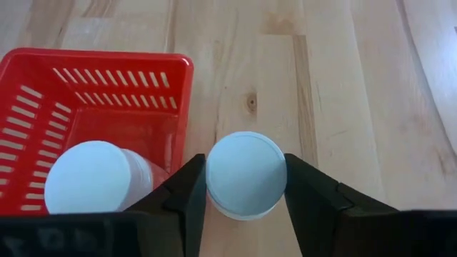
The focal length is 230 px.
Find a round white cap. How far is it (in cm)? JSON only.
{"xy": [89, 177], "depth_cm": 9.7}
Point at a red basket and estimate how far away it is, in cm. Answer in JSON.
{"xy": [81, 96], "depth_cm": 17.1}
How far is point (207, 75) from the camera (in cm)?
19.5
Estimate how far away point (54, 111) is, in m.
0.165
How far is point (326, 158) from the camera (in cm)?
17.0
